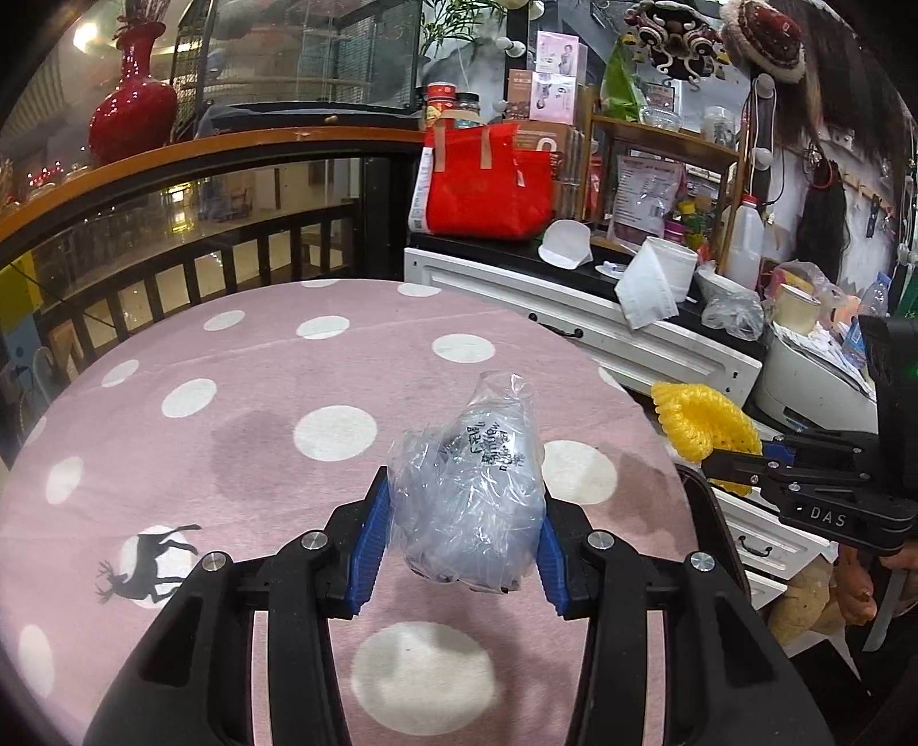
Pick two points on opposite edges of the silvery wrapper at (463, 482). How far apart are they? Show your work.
True span ≈ 4.9 cm
Edge pixels: (389, 483), (543, 481)
Apparent span = √((543 - 389)² + (483 - 481)²) = 154 px
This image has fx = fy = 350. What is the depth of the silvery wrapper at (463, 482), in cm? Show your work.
Depth = focal length · true span / apparent span = 350 · 4.9 / 154 = 11.1 cm
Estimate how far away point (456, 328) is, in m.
0.45
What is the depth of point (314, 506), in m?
0.21
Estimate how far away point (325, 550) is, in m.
0.07
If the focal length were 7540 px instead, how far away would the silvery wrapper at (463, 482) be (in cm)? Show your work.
Depth = focal length · true span / apparent span = 7540 · 4.9 / 154 = 239.9 cm
